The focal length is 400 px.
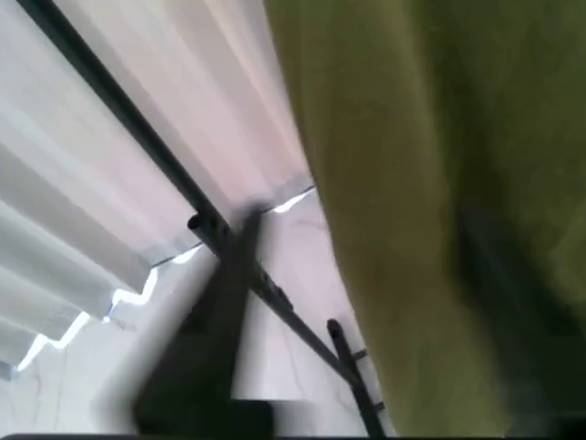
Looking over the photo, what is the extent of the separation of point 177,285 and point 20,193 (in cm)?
55.6

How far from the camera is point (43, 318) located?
145.0 centimetres

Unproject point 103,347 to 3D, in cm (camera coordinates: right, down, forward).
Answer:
(-65.4, 44.3, 142.4)

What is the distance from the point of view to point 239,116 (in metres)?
1.211

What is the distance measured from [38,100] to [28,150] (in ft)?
0.550

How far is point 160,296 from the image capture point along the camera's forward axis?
4.830 ft

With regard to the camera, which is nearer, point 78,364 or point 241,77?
point 241,77

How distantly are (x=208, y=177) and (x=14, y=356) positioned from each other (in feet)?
3.182

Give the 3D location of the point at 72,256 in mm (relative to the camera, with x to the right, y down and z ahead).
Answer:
(-703, 116, 1327)

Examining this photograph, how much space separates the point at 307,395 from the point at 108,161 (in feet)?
2.836

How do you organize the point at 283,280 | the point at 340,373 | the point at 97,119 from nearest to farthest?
the point at 340,373, the point at 97,119, the point at 283,280

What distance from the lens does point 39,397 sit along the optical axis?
1.394 metres

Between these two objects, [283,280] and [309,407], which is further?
[283,280]

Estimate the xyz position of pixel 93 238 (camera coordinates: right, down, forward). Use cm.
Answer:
(-65.0, 6.2, 135.1)

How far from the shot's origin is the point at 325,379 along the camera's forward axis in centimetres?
106.2

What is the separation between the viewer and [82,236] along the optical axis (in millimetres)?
1318

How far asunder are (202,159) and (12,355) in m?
1.002

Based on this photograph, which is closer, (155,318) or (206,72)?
(206,72)

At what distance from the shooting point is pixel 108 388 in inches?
51.63

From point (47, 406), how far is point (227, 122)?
1104 mm

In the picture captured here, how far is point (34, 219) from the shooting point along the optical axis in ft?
3.913

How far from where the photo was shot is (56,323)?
1486 mm

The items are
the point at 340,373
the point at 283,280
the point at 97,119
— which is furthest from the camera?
the point at 283,280
